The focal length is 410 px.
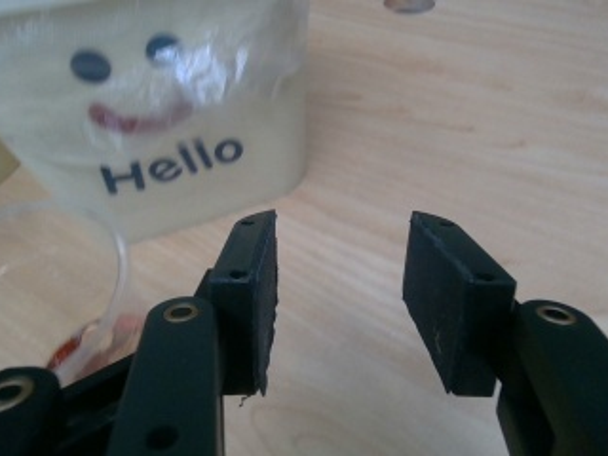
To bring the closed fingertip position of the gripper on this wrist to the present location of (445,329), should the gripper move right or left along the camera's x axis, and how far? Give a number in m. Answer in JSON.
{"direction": "right", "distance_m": 0.019}

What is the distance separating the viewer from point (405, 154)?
0.269 m

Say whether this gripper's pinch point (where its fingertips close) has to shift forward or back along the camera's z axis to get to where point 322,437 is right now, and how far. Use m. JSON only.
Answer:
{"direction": "forward", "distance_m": 0.056}

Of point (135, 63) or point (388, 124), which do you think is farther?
point (388, 124)

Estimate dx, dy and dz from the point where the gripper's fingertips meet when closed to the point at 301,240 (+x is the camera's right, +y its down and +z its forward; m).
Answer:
(-0.010, 0.000, 0.119)

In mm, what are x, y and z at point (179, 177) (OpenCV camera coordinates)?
(-63, -26, 209)

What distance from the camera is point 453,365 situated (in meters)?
0.076

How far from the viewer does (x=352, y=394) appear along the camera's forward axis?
17.8 cm

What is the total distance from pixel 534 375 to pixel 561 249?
187 mm

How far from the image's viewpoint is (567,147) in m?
0.265

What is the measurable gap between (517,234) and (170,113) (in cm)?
18.9

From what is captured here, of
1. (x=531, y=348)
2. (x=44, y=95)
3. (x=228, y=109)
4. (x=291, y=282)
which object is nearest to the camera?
(x=531, y=348)

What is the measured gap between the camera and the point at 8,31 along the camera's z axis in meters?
0.135

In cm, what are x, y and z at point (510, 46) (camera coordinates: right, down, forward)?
(17.2, -15.2, 34.4)

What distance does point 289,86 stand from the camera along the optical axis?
0.638 ft

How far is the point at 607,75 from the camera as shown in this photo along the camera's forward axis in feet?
1.018

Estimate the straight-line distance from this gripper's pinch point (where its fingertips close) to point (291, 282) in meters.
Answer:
0.106

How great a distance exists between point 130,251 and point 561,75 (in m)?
0.333

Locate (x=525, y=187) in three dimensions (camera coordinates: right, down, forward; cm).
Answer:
(13.2, -2.4, 24.6)

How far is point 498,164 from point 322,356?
0.543ft

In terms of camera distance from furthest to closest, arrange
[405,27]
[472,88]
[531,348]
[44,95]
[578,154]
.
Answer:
[405,27] → [472,88] → [578,154] → [44,95] → [531,348]

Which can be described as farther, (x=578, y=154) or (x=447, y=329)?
(x=578, y=154)

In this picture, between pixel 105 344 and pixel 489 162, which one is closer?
pixel 105 344

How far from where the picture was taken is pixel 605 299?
199 millimetres

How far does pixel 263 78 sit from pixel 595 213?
19.6cm

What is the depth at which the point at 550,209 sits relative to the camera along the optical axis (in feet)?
0.768

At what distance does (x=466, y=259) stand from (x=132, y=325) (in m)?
0.174
